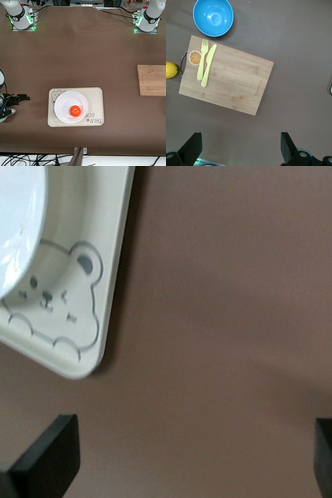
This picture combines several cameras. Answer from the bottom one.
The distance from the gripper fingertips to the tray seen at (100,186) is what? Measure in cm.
Approx. 20.2 cm
